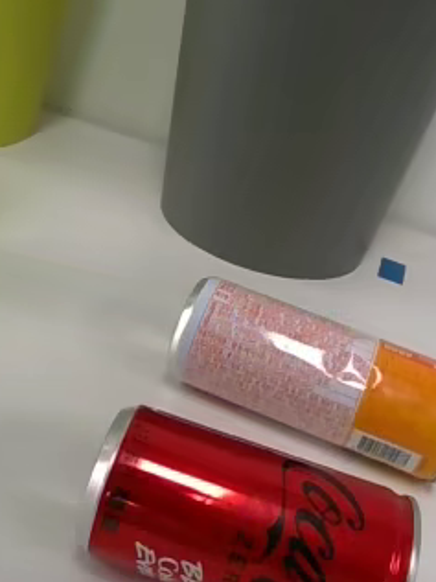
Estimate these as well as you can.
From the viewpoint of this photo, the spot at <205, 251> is 48.6 cm away.
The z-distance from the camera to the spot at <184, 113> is 47.0 cm.
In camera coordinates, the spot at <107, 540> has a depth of 23.4 cm.
